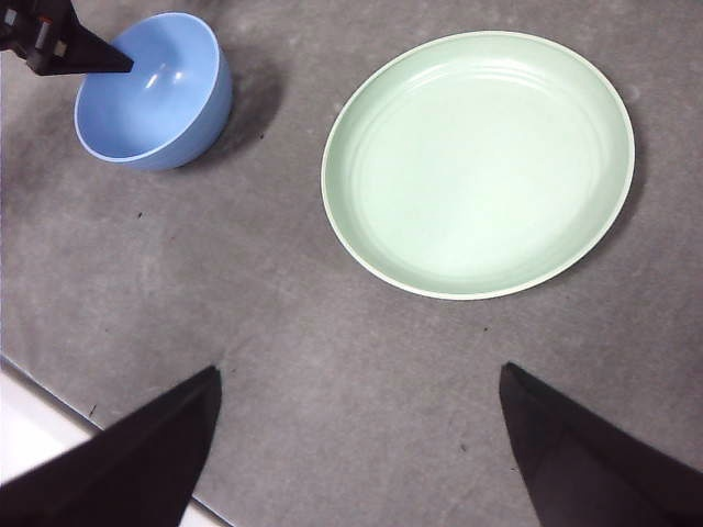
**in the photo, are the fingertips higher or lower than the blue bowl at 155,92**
Lower.

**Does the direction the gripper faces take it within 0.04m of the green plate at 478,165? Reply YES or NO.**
NO.

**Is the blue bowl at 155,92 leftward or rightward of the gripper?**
Left.

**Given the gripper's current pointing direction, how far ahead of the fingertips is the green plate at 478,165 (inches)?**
9.7in.

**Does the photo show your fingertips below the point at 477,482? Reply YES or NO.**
NO.

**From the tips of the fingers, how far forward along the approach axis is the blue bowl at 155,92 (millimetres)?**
367mm.

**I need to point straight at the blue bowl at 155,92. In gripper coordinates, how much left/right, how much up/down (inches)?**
7.2in left and 2.1in up.

